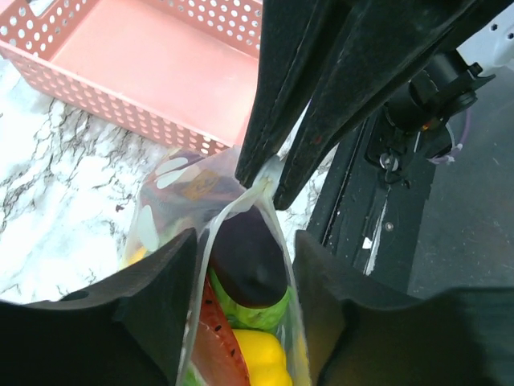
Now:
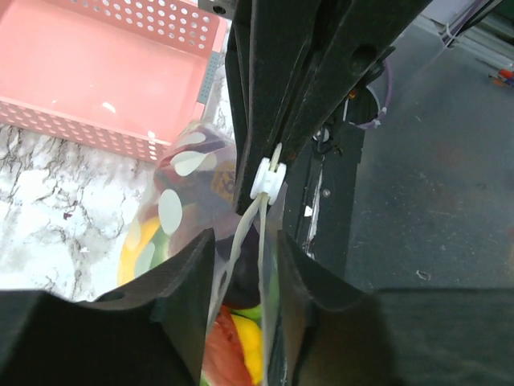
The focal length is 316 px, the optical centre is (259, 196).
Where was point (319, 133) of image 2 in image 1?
[388, 161]
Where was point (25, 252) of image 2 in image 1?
[73, 239]
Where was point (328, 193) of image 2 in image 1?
[390, 227]
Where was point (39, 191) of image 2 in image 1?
[97, 179]
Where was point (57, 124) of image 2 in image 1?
[128, 113]
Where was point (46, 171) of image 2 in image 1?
[107, 160]
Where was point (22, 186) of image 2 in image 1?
[81, 171]
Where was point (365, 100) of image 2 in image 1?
[438, 133]
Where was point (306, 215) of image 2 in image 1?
[364, 247]
